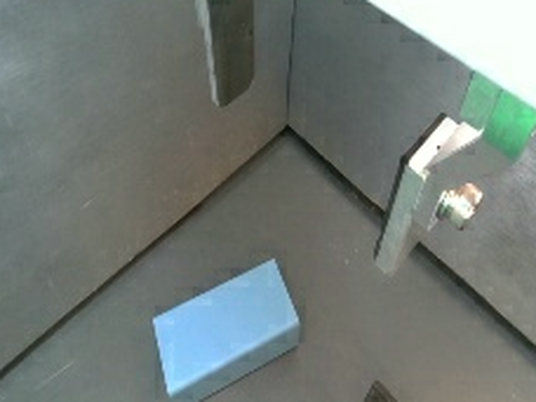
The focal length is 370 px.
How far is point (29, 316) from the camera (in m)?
0.288
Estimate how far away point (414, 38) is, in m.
0.341
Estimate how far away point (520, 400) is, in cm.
28.0
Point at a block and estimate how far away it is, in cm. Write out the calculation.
Pixel: (224, 335)
Edges: (162, 367), (290, 302)
Span in the image = √((290 − 162)² + (367 − 302)²) = 144 px
Actual span ≈ 9.9 cm
Distance = focal length × actual span / span in the image = 370 × 9.9 / 144 = 25.4 cm
